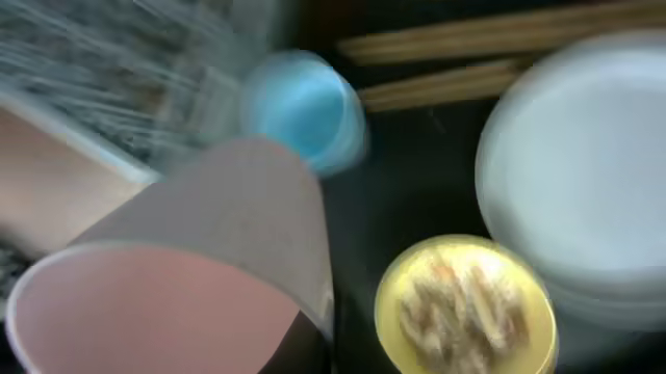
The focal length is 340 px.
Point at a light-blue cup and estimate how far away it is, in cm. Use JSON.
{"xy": [302, 109], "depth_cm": 26.7}
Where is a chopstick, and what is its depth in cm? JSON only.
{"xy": [539, 30], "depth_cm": 26.4}
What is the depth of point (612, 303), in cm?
24.8
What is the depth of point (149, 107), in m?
0.36
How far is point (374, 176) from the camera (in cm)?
30.5
